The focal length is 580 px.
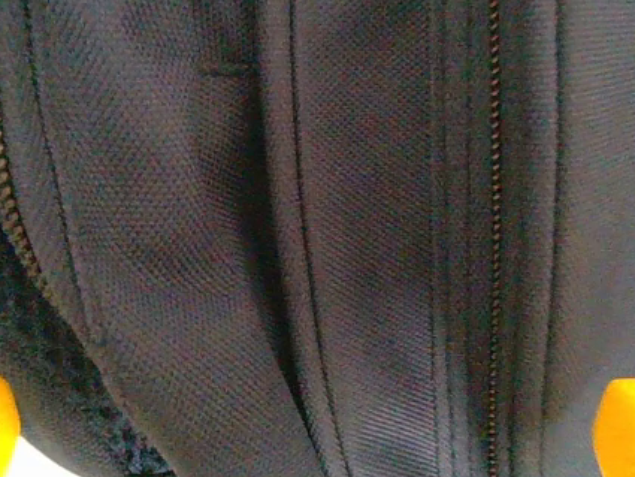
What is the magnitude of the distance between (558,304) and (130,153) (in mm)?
68

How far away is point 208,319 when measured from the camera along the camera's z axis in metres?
0.08

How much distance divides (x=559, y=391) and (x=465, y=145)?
0.146ft

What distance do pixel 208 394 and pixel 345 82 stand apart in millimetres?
51

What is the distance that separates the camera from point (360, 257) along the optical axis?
95mm

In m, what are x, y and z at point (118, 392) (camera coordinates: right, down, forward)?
(-0.028, 0.021, 0.081)

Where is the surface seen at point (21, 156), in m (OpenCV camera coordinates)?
(-0.037, -0.010, 0.071)

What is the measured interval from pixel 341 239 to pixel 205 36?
0.120ft

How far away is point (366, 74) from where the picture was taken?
8.8 cm

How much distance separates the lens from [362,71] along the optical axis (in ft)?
0.29

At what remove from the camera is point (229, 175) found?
0.09m

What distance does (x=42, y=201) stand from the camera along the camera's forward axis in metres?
0.07

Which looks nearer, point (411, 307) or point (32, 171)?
point (32, 171)

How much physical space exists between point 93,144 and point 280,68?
2.8 centimetres

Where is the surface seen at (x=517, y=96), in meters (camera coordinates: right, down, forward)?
(0.029, -0.021, 0.084)

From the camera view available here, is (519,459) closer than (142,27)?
No

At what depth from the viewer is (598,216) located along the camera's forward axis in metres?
0.09

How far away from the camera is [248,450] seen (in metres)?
0.09

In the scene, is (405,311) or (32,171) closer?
(32,171)

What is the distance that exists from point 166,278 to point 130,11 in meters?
0.04

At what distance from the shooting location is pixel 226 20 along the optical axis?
0.266 ft
